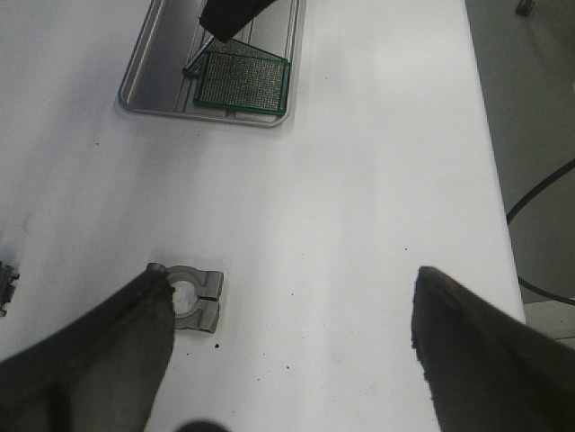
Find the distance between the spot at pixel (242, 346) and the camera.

I'd say 29.1 cm.

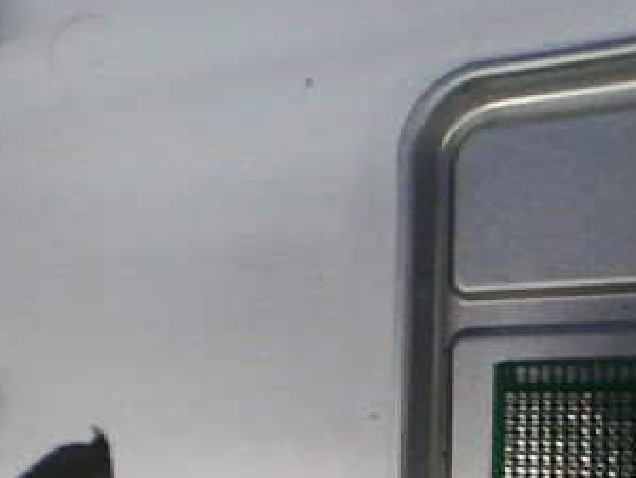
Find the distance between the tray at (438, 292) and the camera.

I'd say 21.8 cm.

